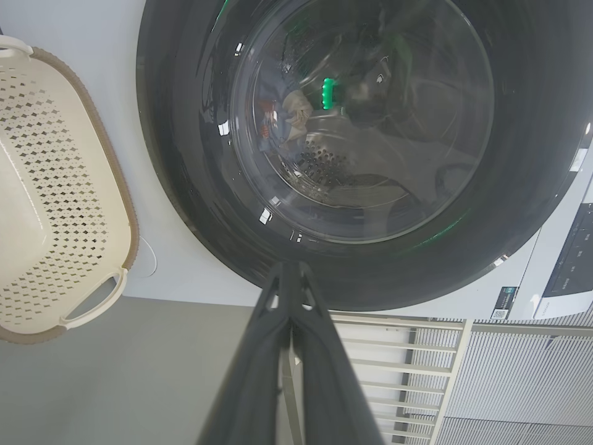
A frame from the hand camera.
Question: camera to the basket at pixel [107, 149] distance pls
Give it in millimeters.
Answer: 395 millimeters

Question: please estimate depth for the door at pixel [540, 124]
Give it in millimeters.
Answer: 270 millimeters

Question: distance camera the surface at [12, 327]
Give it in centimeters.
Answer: 30.4 centimeters

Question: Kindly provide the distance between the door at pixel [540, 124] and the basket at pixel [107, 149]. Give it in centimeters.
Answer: 49.5 centimeters

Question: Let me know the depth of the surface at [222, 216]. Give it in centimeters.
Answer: 37.7 centimeters

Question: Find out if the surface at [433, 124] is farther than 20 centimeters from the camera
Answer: yes

